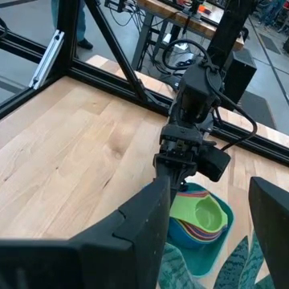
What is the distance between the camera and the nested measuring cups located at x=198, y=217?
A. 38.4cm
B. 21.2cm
A. 38.4cm
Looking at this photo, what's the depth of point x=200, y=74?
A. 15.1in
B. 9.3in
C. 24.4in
A. 15.1in
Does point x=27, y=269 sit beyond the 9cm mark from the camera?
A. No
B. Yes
A. No
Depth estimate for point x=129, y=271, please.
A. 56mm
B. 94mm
A. 56mm
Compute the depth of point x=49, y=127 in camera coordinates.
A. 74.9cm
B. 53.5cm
B. 53.5cm
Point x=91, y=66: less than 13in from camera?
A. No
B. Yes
A. No
